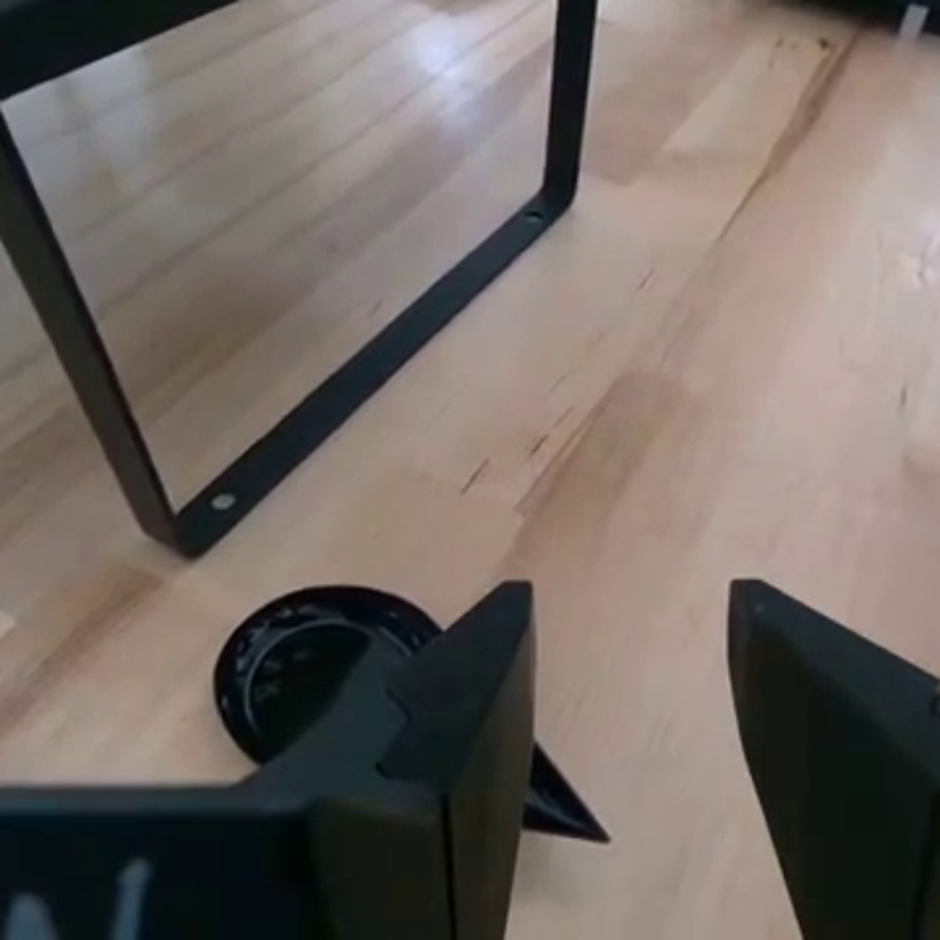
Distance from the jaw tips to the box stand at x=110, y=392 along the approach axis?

0.072m

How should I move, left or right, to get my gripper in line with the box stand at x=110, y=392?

left

